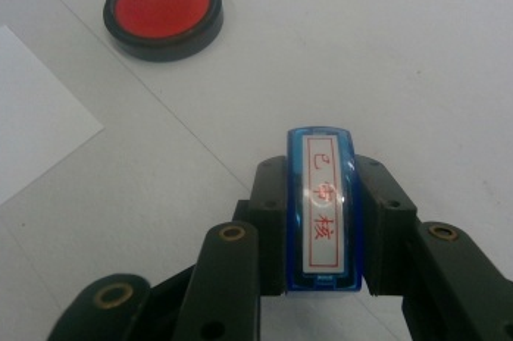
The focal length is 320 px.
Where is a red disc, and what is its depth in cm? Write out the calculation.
Pixel: (158, 13)
Edges: (115, 13), (205, 13)
Size in pixels = 205 - 115 = 90 px
True size ≈ 5.2 cm
Depth = focal length · true size / size in pixels = 320 · 5.2 / 90 = 18.5 cm
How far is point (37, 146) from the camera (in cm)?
16.3
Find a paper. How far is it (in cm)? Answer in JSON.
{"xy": [37, 124], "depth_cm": 16.8}
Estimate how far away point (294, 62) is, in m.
0.19
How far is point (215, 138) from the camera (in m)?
0.17
